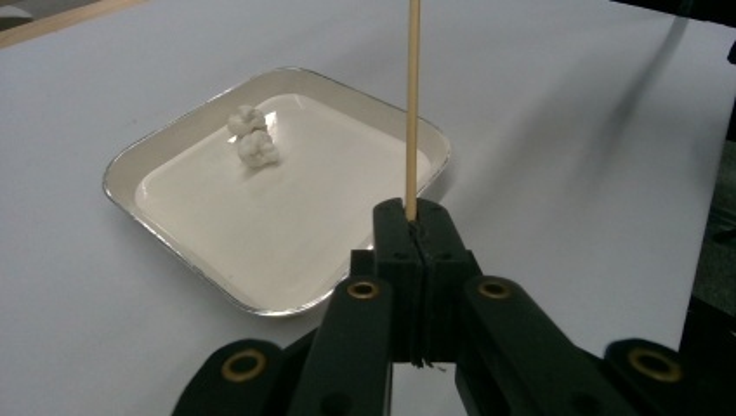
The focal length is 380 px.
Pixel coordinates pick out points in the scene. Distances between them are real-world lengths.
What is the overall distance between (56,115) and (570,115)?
36.0 centimetres

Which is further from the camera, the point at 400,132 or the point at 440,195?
the point at 400,132

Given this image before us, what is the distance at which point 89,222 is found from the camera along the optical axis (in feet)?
0.650

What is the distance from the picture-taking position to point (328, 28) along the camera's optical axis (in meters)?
0.349

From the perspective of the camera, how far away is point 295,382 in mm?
61

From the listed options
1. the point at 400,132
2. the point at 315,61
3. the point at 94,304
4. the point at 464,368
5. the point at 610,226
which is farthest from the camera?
the point at 315,61

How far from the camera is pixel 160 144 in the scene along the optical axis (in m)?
0.220

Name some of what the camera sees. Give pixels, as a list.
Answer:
- thin wooden skewer (414, 104)

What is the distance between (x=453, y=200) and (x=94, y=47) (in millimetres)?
330

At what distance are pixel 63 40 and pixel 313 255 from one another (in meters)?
0.325

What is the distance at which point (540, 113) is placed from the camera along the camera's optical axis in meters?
0.268

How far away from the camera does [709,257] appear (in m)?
0.917

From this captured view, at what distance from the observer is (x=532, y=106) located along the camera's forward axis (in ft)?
0.895

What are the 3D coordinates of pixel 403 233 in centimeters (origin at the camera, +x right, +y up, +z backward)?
(0.9, -0.6, -9.1)

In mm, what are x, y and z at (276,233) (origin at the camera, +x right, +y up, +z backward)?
(-46, -13, -193)

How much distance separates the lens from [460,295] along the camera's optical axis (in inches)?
2.84

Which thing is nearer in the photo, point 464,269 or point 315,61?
point 464,269

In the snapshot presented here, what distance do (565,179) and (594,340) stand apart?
0.100 m
